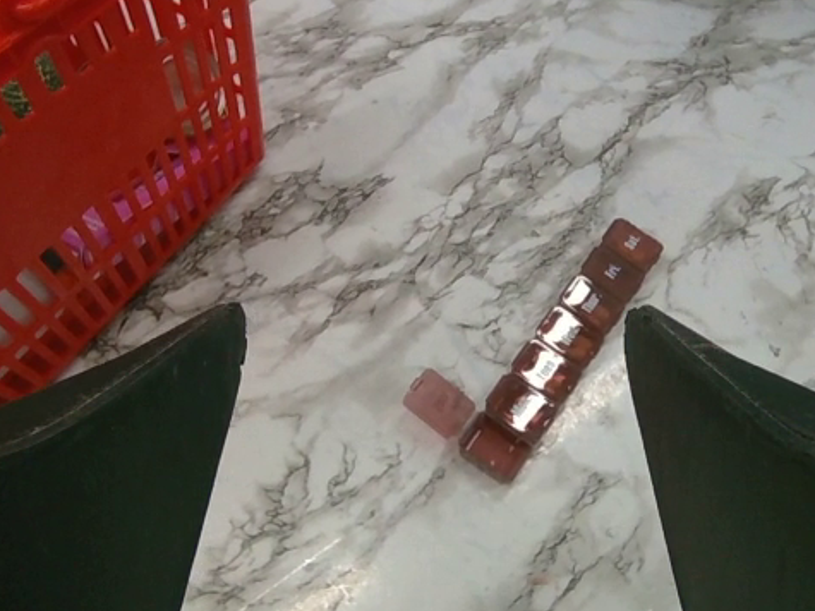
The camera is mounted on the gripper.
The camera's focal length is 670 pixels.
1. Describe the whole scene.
A dark red row of small compartments, which looks like a weekly pill organizer, lies on a white surface with grey veins, with a small pinkish piece beside it. A red slotted basket holding various items stands at the upper left. Two dark gripper fingers reach in from the lower left and right.
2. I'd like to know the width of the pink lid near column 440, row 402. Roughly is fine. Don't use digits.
Four centimetres
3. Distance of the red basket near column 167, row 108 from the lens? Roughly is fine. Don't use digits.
Thirty-eight centimetres
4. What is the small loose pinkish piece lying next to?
It is lying next to the near end of the row of dark red compartments.
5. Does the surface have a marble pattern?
Yes, it is white with grey marble-like veins.
